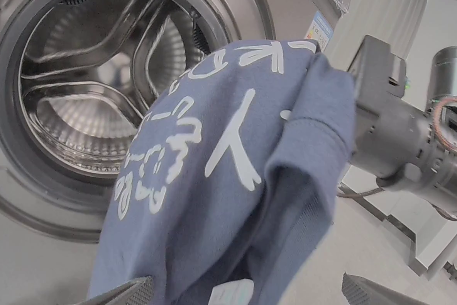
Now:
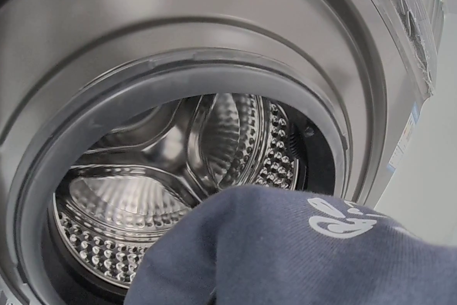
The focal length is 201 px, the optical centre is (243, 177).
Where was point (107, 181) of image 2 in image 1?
[68, 102]
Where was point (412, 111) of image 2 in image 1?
[318, 22]
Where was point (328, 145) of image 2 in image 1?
[206, 21]
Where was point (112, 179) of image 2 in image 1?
[71, 99]
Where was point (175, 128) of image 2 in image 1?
[123, 55]
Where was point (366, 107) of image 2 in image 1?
[245, 0]
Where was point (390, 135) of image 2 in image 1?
[287, 34]
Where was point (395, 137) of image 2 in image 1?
[296, 39]
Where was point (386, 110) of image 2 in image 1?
[271, 7]
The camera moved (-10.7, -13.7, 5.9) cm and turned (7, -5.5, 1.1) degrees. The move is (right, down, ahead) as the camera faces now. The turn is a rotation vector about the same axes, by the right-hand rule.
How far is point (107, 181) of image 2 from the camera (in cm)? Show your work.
In image 1: (68, 102)
Lens distortion: too large to triangulate
Estimated depth ≈ 36.6 cm
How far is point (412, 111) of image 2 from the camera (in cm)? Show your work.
In image 1: (318, 22)
Lens distortion: too large to triangulate
Estimated depth ≈ 24.5 cm
